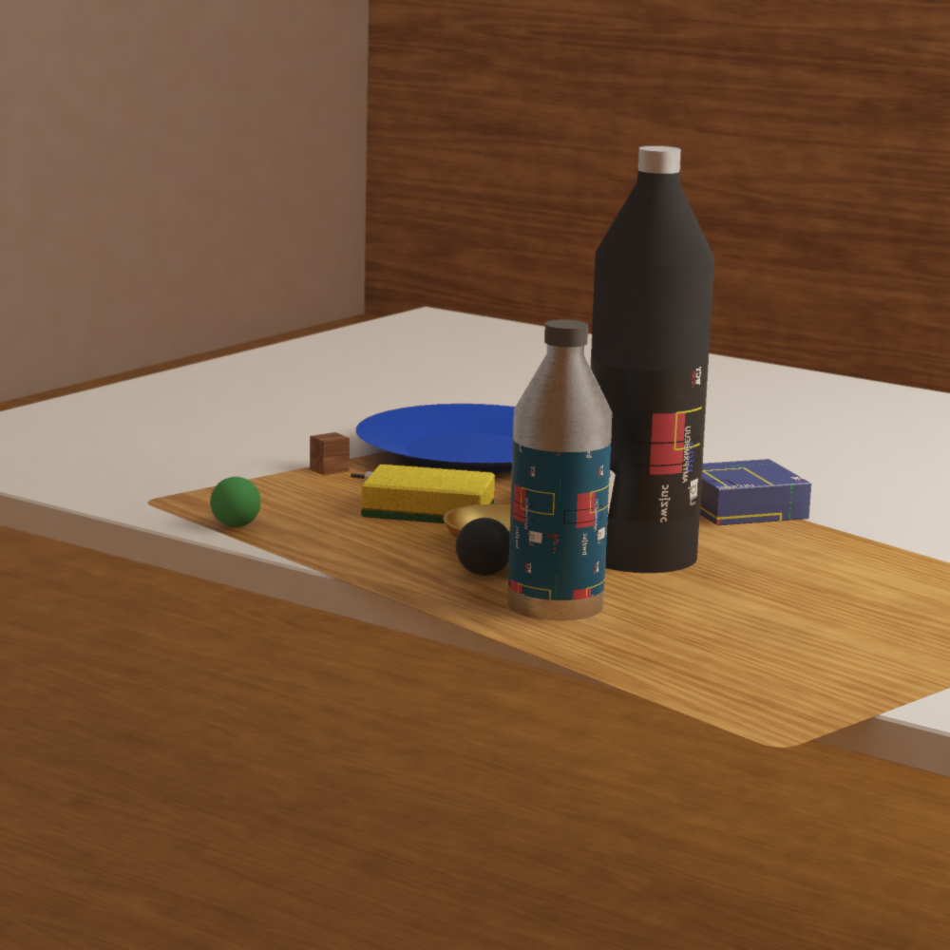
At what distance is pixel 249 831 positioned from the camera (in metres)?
2.731

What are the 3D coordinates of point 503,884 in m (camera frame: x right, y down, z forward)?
(0.034, 0.479, 2.609)

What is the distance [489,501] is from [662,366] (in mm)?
241

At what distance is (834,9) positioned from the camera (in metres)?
4.895

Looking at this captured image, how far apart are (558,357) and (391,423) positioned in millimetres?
513

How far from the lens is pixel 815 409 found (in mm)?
2184

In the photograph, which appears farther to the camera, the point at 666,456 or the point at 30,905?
the point at 30,905

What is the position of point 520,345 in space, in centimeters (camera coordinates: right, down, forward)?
(4.9, -14.1, 243.5)

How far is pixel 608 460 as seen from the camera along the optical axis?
155.2cm

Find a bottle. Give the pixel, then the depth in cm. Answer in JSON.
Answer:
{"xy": [560, 484], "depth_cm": 153.3}

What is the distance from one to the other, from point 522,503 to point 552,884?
1.159m

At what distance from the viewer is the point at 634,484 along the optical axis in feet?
5.419

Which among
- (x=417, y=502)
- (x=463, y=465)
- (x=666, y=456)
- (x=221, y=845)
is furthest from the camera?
(x=221, y=845)

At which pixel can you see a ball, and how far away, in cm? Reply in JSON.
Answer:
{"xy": [484, 546], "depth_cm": 162.9}

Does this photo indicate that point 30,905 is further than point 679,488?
Yes

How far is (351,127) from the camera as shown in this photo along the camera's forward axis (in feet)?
18.478

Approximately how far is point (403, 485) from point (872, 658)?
0.441 metres

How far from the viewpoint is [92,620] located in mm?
3456

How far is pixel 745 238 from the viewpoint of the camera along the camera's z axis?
513.6cm
